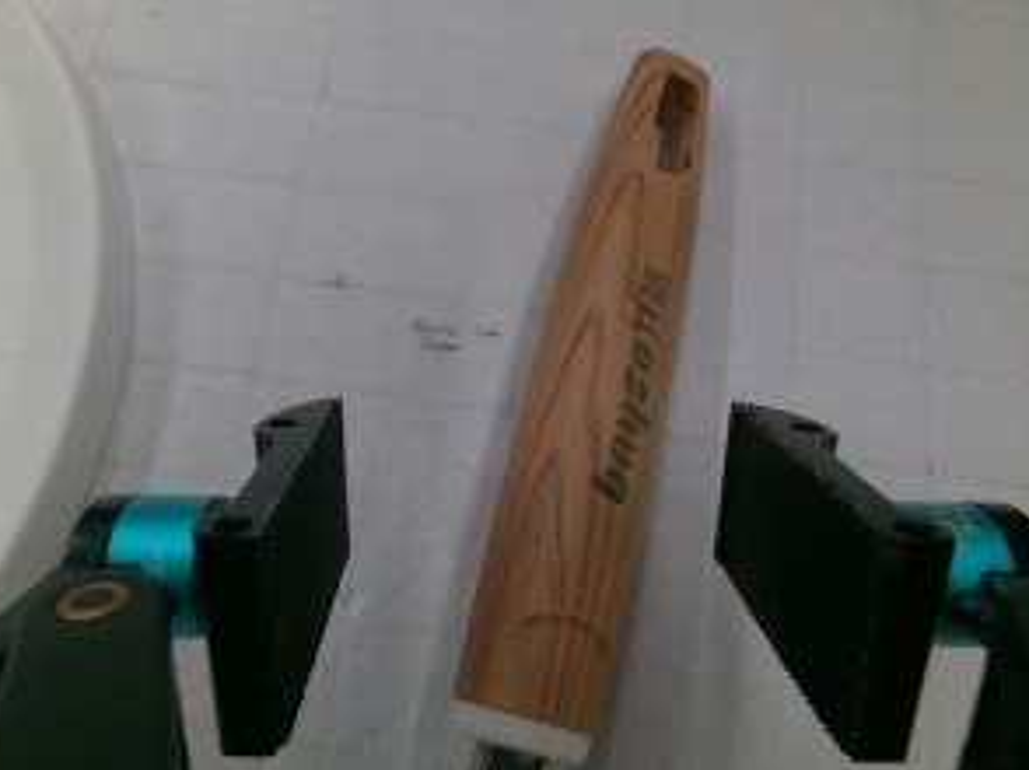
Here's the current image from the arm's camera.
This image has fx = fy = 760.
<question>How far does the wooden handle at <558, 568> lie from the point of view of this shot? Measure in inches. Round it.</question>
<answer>About 4 inches.</answer>
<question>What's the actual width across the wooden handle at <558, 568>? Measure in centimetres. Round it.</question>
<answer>Close to 2 centimetres.</answer>
